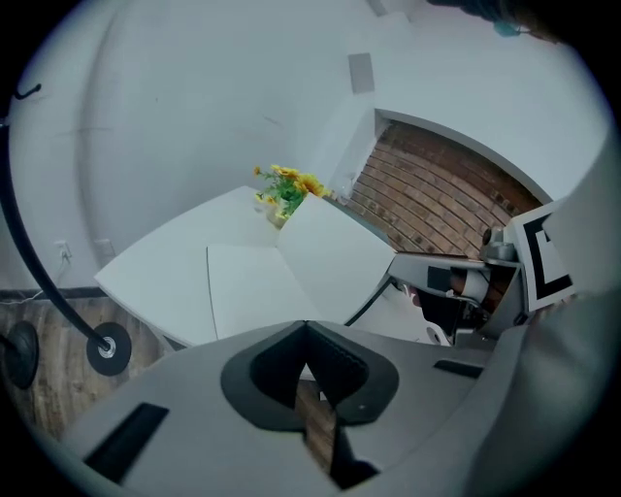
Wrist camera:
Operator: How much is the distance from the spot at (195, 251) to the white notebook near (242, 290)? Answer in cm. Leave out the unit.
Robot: 11.0
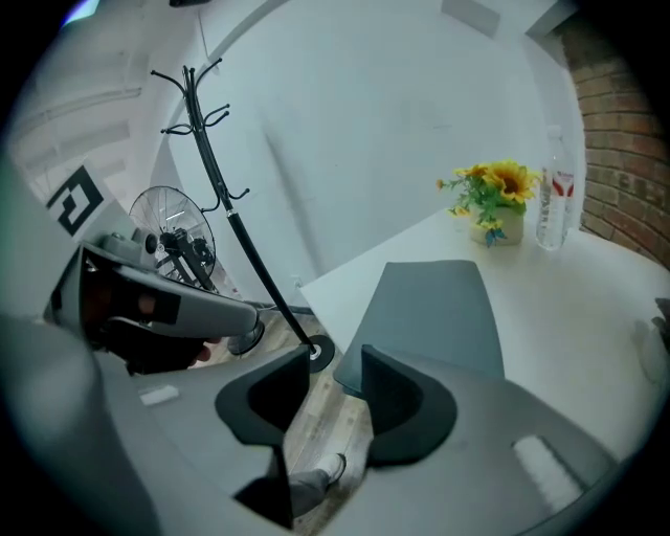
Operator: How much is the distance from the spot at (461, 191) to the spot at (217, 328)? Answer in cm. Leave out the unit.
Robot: 43.7
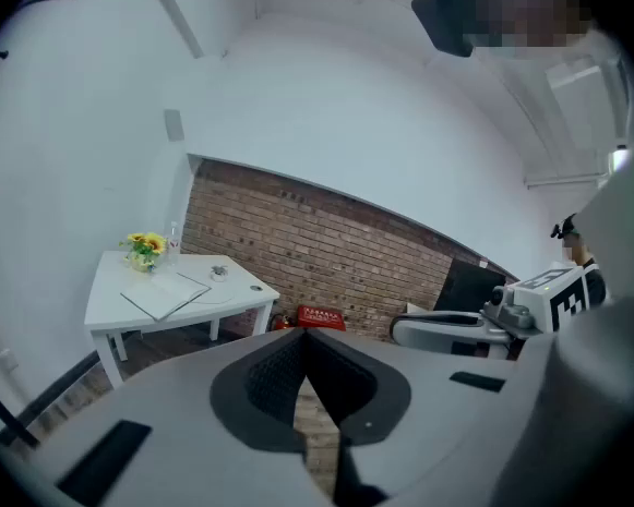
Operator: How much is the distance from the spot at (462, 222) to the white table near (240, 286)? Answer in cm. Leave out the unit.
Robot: 176.3
